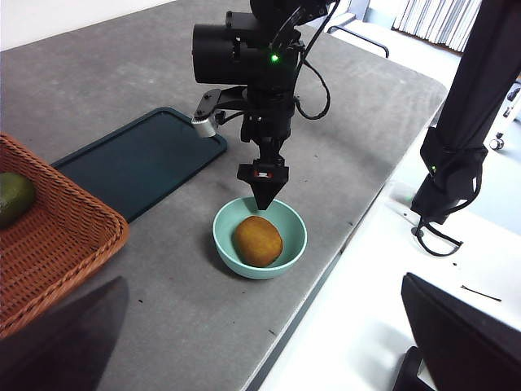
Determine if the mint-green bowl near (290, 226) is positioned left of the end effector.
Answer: nope
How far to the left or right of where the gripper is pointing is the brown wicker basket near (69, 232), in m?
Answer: 0.250 m left
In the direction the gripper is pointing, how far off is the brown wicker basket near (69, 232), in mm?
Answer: 319 mm
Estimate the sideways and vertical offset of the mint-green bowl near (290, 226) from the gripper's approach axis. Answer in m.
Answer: 0.031 m right, then 0.141 m down
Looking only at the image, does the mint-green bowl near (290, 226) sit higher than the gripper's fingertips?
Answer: yep
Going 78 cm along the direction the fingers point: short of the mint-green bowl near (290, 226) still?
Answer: nope
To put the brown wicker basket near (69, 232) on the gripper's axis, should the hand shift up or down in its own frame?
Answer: down
